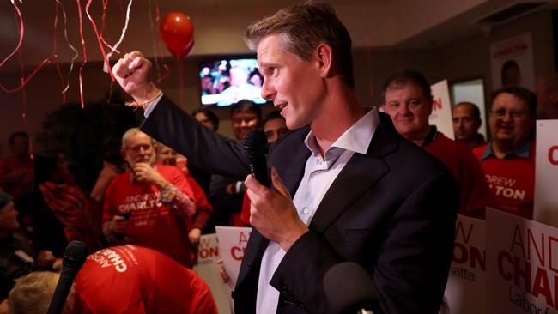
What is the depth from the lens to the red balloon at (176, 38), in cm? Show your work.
Edge pixels: (177, 11), (177, 59)
Actual size across the line of sight ~ 39.6 cm
Size in the image = 59 - 11 = 48 px
Focal length ~ 510 px
Distance = focal length * actual size / size in the image = 510 * 39.6 / 48 = 420.8 cm
